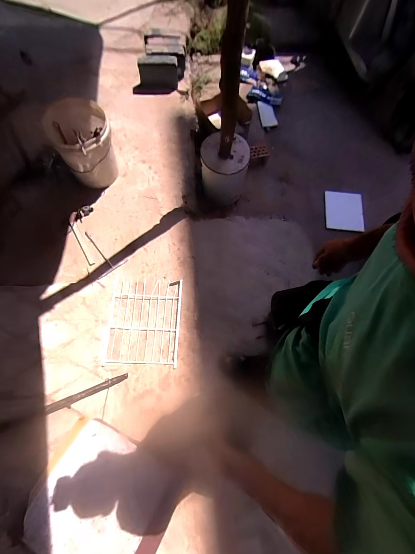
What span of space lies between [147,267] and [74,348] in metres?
0.55

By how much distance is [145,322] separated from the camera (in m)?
1.37

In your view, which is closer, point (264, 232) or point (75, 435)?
point (75, 435)

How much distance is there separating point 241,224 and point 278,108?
123.2cm

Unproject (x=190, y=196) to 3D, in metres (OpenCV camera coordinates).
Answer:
(-0.116, -0.533, 1.688)

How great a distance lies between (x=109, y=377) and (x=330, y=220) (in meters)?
1.77

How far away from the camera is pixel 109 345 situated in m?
1.30

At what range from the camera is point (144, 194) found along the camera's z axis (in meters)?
1.61

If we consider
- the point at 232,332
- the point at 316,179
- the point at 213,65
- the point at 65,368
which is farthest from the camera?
the point at 213,65

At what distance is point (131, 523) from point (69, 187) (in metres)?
1.69

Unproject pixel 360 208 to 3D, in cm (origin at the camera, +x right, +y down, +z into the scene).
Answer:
(113.9, -51.0, 188.9)

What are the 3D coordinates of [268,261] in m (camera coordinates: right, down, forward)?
(0.397, -0.098, 1.655)

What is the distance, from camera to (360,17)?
5.848ft

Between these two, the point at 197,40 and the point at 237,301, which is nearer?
the point at 237,301

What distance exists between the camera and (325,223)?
186.0 cm

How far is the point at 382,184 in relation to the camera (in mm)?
1888

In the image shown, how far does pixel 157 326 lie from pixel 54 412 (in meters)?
0.59

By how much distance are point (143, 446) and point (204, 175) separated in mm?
1494

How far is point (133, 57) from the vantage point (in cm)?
204.0

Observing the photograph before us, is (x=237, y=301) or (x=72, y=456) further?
(x=237, y=301)

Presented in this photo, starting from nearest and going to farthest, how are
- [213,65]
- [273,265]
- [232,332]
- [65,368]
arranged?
[65,368] → [232,332] → [273,265] → [213,65]

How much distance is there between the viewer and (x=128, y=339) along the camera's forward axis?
133.1 cm

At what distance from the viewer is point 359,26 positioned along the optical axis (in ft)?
5.90
